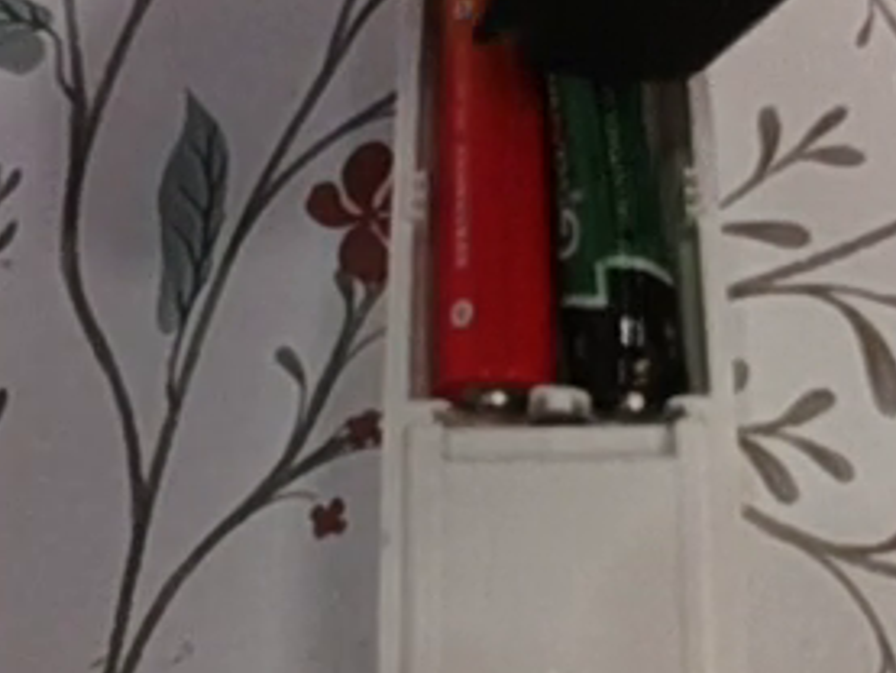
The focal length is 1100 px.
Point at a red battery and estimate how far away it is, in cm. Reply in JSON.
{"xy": [493, 218], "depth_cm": 9.3}
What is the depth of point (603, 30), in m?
0.081
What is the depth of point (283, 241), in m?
0.118
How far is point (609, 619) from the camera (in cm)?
8.2
